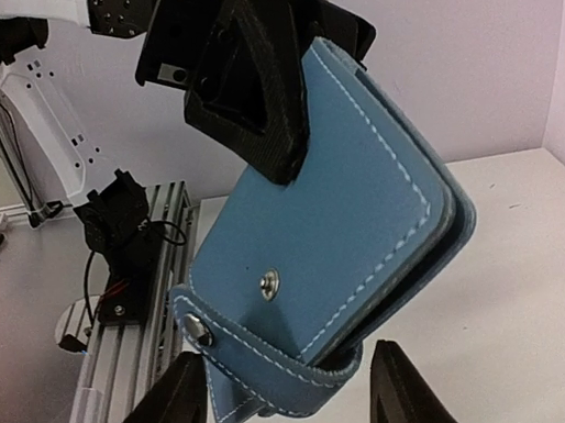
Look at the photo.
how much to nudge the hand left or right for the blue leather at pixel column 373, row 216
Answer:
It comes to 1.7 cm to the right.
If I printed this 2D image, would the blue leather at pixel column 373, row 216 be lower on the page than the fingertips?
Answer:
No.
